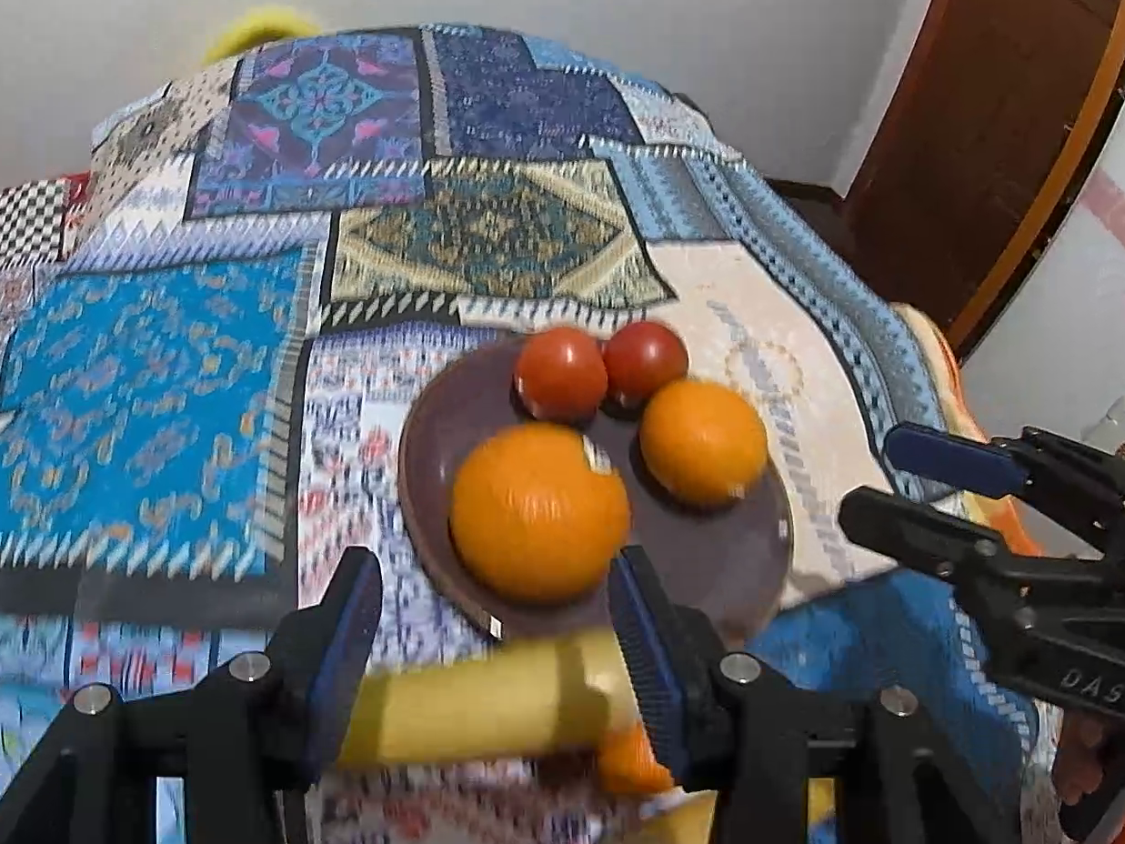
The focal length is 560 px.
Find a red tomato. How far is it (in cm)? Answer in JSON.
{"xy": [559, 378], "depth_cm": 26.0}
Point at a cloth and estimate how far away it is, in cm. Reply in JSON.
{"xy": [160, 383], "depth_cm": 26.3}
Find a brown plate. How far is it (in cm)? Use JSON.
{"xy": [721, 563], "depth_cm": 24.3}
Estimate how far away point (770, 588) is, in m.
0.225
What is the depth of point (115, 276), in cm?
34.1
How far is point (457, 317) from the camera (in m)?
0.323
